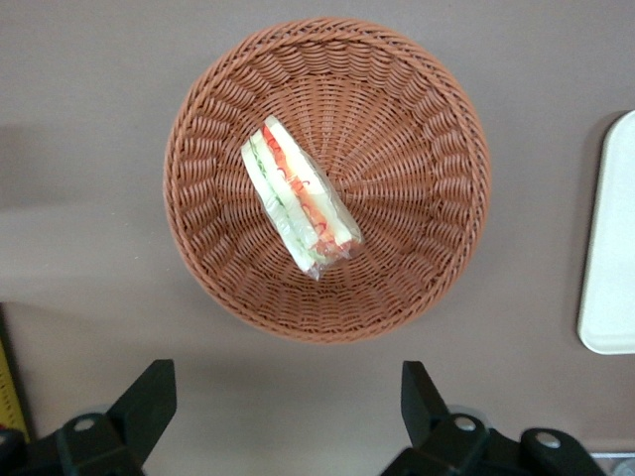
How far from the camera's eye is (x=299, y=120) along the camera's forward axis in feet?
1.20

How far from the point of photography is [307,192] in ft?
0.99

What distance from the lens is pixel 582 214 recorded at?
1.313ft

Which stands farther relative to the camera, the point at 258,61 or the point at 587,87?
the point at 587,87

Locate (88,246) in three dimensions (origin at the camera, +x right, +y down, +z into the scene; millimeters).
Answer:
(-256, 4, 423)

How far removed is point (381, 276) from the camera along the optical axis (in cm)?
41.4

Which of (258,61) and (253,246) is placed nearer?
(258,61)

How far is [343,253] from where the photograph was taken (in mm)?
280

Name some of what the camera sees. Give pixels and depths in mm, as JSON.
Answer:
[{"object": "sandwich", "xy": [297, 199], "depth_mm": 304}, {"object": "round reddish-brown wicker basket", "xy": [417, 128], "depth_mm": 368}, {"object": "cream tray", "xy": [611, 258], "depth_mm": 412}]

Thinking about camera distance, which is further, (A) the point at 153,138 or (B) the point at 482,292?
(B) the point at 482,292

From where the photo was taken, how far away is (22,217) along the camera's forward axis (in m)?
0.42

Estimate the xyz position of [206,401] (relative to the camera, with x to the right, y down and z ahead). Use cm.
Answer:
(-14.1, 19.7, 47.7)

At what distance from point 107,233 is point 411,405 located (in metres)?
0.40

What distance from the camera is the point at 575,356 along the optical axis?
447 mm

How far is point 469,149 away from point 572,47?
0.15 metres

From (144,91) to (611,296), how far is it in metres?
0.54

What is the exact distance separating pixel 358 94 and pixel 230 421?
0.41 meters

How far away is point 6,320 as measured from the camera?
0.45 m
